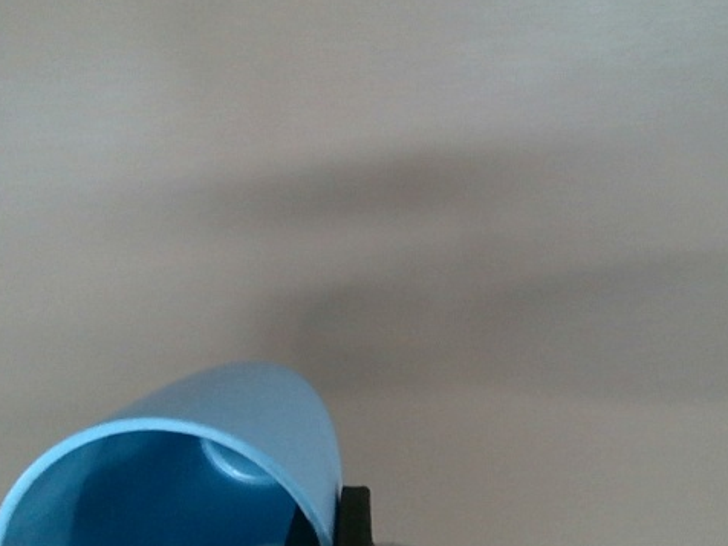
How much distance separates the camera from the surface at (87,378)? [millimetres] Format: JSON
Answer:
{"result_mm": 392}
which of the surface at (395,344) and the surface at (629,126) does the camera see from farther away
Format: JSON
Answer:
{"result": "surface at (395,344)"}
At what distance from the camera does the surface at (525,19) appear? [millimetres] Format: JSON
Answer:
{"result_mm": 273}
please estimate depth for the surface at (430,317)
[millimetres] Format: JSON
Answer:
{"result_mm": 324}
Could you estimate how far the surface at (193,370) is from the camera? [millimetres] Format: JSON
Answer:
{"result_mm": 370}
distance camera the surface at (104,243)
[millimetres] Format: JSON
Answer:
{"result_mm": 360}
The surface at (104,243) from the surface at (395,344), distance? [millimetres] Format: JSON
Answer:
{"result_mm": 185}
